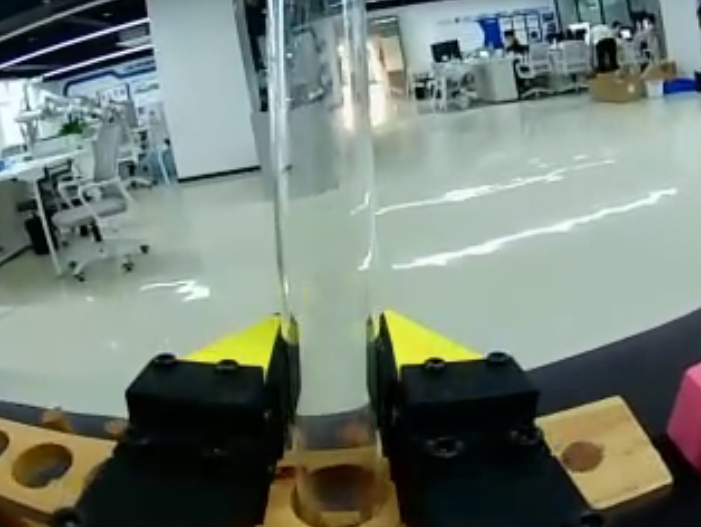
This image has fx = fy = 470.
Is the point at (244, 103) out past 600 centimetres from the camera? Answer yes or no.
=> No.
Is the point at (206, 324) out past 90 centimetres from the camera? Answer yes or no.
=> Yes.
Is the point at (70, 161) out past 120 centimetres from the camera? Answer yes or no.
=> Yes.
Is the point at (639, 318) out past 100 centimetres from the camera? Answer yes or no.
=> Yes.
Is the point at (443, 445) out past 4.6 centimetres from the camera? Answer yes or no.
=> Yes.
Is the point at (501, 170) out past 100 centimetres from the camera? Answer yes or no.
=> Yes.
